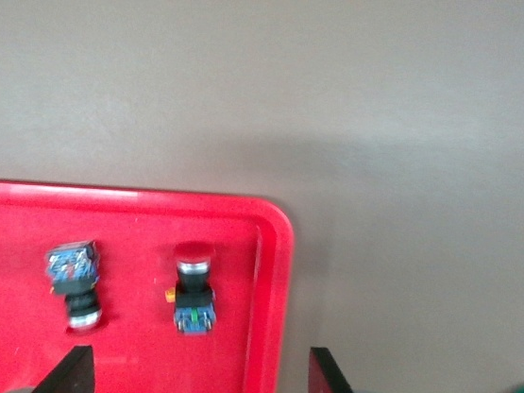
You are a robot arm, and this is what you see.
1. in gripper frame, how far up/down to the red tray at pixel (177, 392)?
Go 11.9 centimeters down.
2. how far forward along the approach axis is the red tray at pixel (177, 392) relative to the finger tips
About 19.4 centimeters, forward only.
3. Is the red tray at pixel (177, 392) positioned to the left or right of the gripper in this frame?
left
